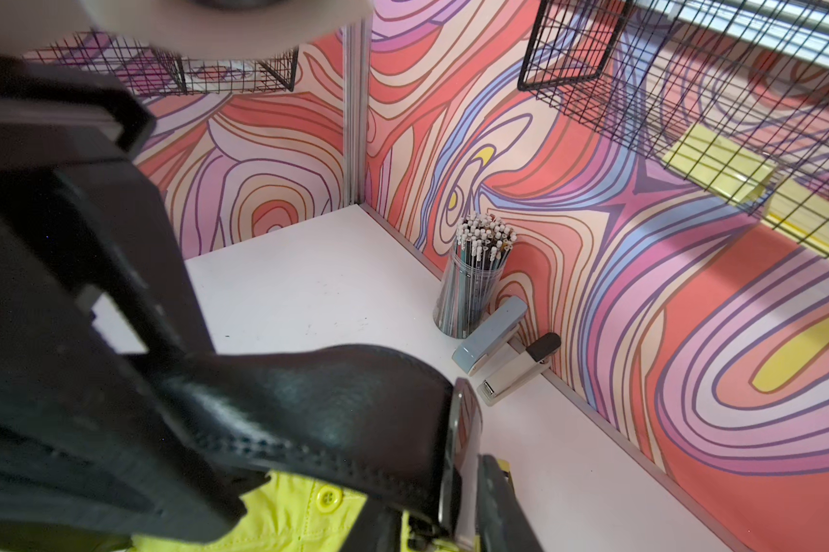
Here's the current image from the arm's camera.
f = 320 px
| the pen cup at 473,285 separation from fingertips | 15.4 inches |
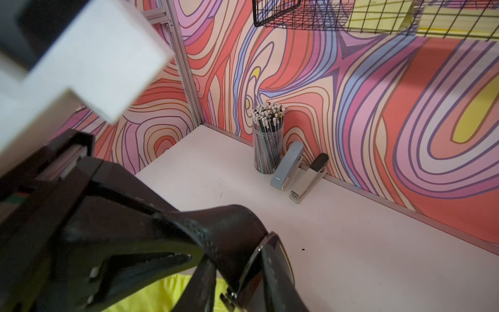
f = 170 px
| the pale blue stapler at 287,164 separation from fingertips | 16.6 inches |
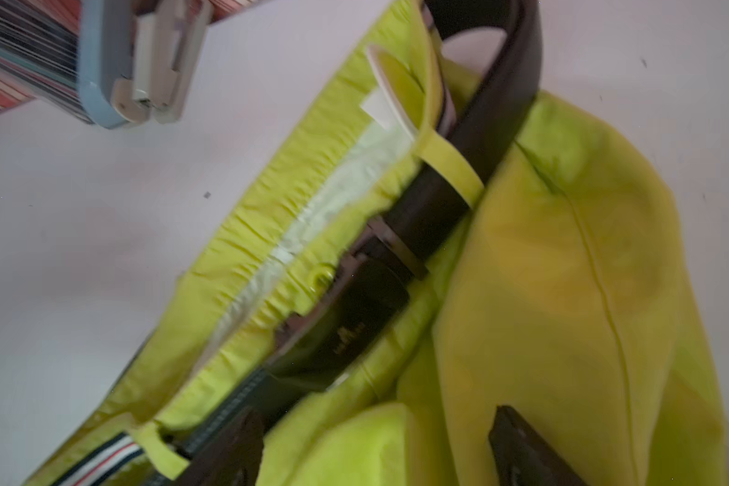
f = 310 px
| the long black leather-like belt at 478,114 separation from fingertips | 5.2 inches |
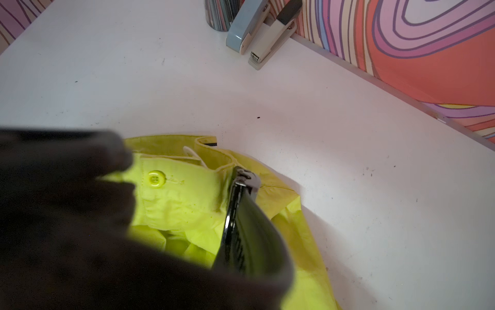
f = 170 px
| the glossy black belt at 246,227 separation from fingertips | 1.2 inches |
